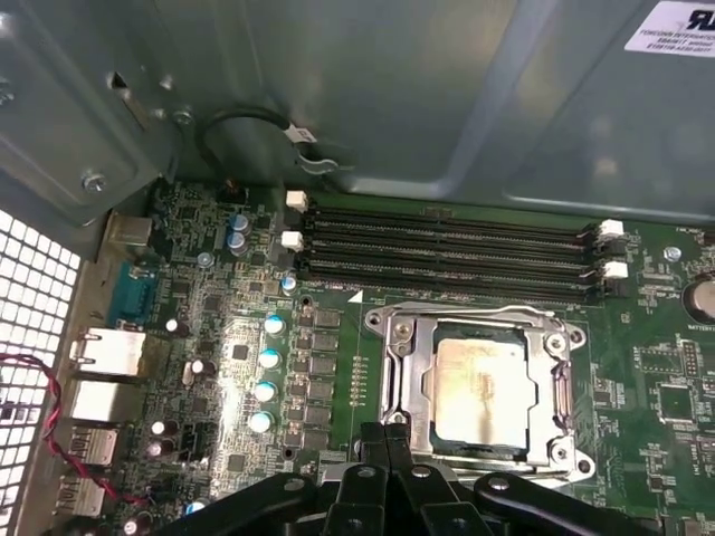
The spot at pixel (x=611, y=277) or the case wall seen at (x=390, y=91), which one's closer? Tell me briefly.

Closer: the case wall seen at (x=390, y=91)

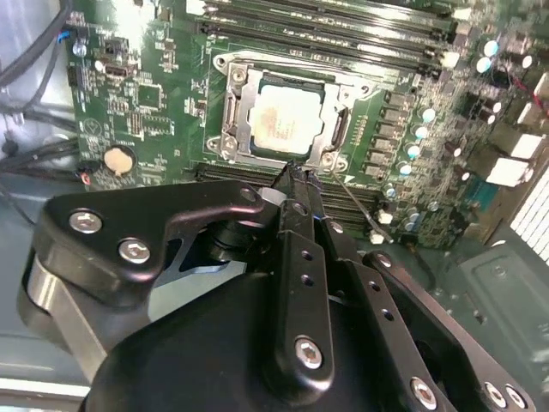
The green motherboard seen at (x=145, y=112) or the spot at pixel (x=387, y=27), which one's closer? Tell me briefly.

Closer: the spot at pixel (x=387, y=27)

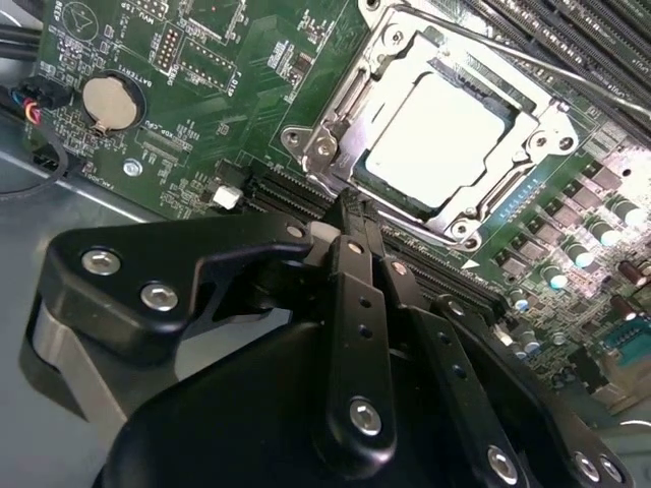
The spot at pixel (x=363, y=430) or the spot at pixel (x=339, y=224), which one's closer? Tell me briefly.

Closer: the spot at pixel (x=363, y=430)

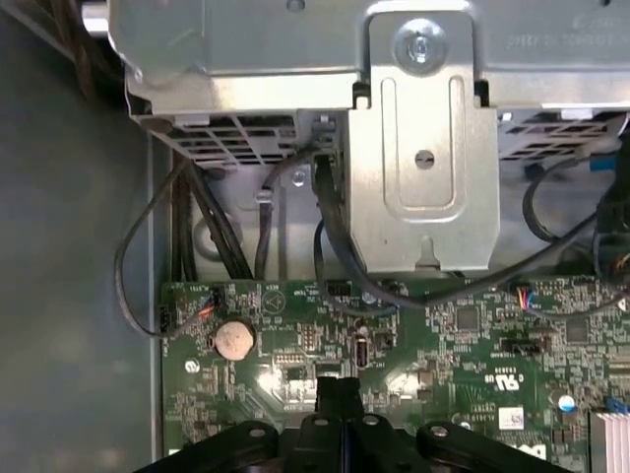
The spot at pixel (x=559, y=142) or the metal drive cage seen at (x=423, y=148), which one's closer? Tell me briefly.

Closer: the metal drive cage seen at (x=423, y=148)

